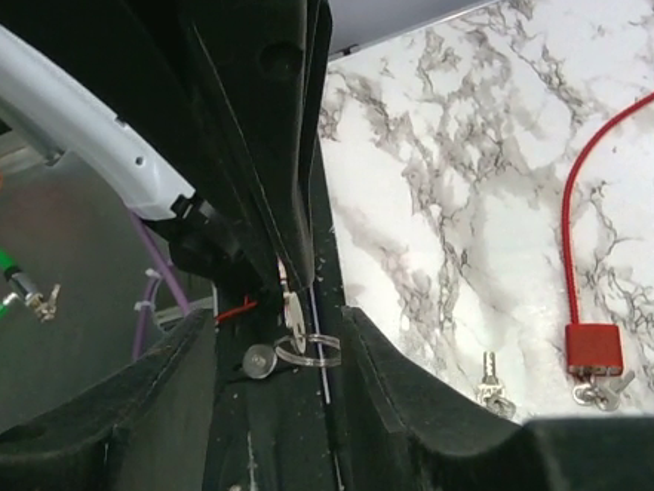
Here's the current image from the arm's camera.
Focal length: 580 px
<question>Is the surface at (398, 40) located more distant from the camera compared to the surface at (129, 454)?
A: No
B: Yes</question>
<answer>B</answer>
<question>How far from the camera would you say the surface at (464, 217) is?
A: 92.3cm
B: 174.2cm
C: 48.9cm</question>
<answer>C</answer>
<question>Compute the depth of the surface at (593, 404) in camera coordinates.
A: 19.2cm
B: 38.9cm</question>
<answer>B</answer>
<question>How far do you reckon the surface at (593, 404) is from the surface at (122, 390)?
A: 37.2cm
B: 147.7cm
C: 294.1cm
D: 74.2cm</question>
<answer>A</answer>
<question>Camera distance of the surface at (358, 358)?
A: 41.8cm
B: 10.7cm
C: 21.2cm</question>
<answer>B</answer>
<question>What distance separates the surface at (122, 390) from the camera?
A: 5.2cm
B: 15.9cm
C: 9.1cm</question>
<answer>C</answer>
